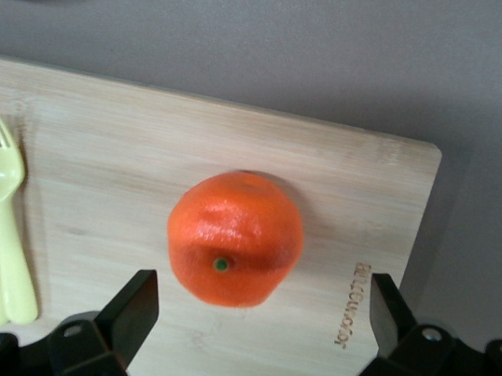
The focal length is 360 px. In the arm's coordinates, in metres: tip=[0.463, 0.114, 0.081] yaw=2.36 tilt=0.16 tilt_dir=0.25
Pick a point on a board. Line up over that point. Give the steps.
Board: at (108, 171)
Where the gripper would land: (270, 267)
Error right in the picture ≈ -0.111 m
Error up in the picture ≈ 0.038 m
Picture right, in the arm's axes = (cos(yaw), sin(yaw)) = (cos(2.36), sin(2.36)) = (-0.710, 0.704)
Picture up, in the arm's axes = (-sin(yaw), cos(yaw)) = (-0.704, -0.710)
Move = error right × picture right + error up × picture up = -0.111 × (-0.710, 0.704) + 0.038 × (-0.704, -0.710) = (0.052, -0.105) m
Goal = tip + move = (0.463, 0.114) + (0.052, -0.105) = (0.515, 0.009) m
Length of the move = √(0.052² + (-0.105)²) = 0.117 m
Lined up already (within 0.02 m)? 0.117 ≥ 0.02, so no
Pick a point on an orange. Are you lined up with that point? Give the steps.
Orange: at (235, 239)
Where the gripper would land: (270, 267)
Error right in the picture ≈ -0.017 m
Error up in the picture ≈ 0.017 m
Picture right, in the arm's axes = (cos(yaw), sin(yaw)) = (cos(2.36), sin(2.36)) = (-0.710, 0.704)
Picture up, in the arm's axes = (-sin(yaw), cos(yaw)) = (-0.704, -0.710)
Move = error right × picture right + error up × picture up = -0.017 × (-0.710, 0.704) + 0.017 × (-0.704, -0.710) = (0.000, -0.024) m
Goal = tip + move = (0.463, 0.114) + (0.000, -0.024) = (0.463, 0.090) m
Length of the move = √(0.000² + (-0.024)²) = 0.024 m
Lined up (within 0.02 m)? 0.024 ≥ 0.02, so no
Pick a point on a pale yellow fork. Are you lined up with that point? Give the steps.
Pale yellow fork: at (6, 218)
Where the gripper would land: (270, 267)
Error right in the picture ≈ -0.185 m
Error up in the picture ≈ 0.006 m
Picture right, in the arm's axes = (cos(yaw), sin(yaw)) = (cos(2.36), sin(2.36)) = (-0.710, 0.704)
Picture up, in the arm's axes = (-sin(yaw), cos(yaw)) = (-0.704, -0.710)
Move = error right × picture right + error up × picture up = -0.185 × (-0.710, 0.704) + 0.006 × (-0.704, -0.710) = (0.127, -0.135) m
Goal = tip + move = (0.463, 0.114) + (0.127, -0.135) = (0.590, -0.021) m
Length of the move = √(0.127² + (-0.135)²) = 0.185 m
Lined up (within 0.02 m)? 0.185 ≥ 0.02, so no
